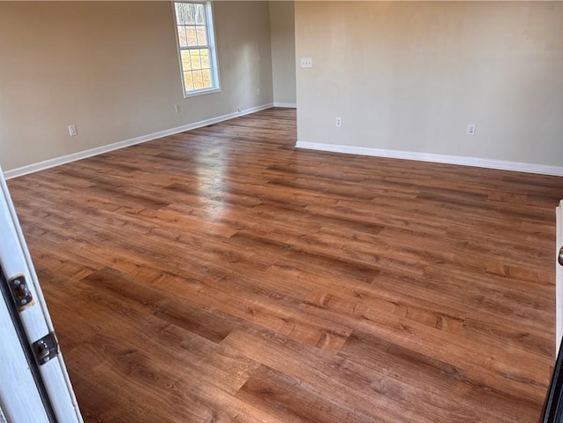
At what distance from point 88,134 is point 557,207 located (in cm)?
536

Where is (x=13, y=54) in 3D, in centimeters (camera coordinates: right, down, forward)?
(-296, -174, 431)

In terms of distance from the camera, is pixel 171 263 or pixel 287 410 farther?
pixel 171 263

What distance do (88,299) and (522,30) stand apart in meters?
4.26

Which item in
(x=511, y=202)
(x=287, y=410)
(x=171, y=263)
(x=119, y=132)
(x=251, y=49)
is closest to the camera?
(x=287, y=410)

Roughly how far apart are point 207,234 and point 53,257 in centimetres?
107

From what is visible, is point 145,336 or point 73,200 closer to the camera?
point 145,336

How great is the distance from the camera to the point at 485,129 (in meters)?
4.12

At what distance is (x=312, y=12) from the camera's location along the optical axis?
15.2 ft

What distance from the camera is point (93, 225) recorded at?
3.19m

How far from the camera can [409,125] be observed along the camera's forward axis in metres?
4.52

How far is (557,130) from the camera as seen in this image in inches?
149

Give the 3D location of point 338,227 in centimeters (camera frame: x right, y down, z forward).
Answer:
(44, 12, 300)

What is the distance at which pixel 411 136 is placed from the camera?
15.0ft

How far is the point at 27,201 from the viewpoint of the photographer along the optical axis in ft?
12.4

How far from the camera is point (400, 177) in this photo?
4.08 meters

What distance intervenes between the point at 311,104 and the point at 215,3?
125 inches

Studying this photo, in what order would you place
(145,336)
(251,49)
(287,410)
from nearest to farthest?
(287,410) < (145,336) < (251,49)

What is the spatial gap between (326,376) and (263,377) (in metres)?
0.27

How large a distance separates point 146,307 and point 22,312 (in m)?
1.68

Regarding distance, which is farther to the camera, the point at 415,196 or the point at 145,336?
the point at 415,196

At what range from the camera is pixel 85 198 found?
12.5 feet

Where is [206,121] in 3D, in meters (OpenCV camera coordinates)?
(-1.36, -1.65, 7.13)
